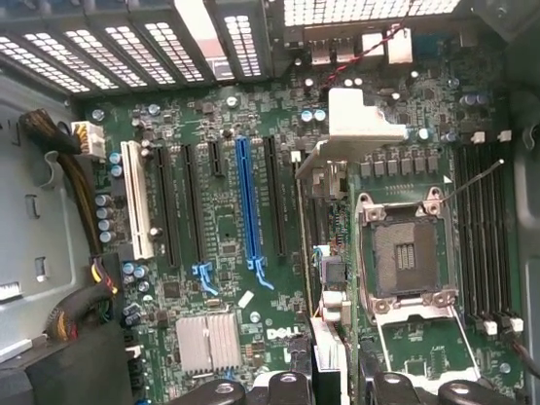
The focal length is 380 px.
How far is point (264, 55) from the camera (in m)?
0.244
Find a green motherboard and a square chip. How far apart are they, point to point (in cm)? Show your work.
Green motherboard: pixel (182, 122), depth: about 28.7 cm
Square chip: pixel (405, 243), depth: about 29.6 cm
Difference in the image plane: about 19.3 cm
Depth difference = 29.6 - 28.7 = 0.9 cm
Distance = sqrt(difference in the image plane^2 + depth difference^2) = sqrt(19.3^2 + 0.9^2) = 19.3 cm
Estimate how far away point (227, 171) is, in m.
0.290
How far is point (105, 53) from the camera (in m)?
0.217
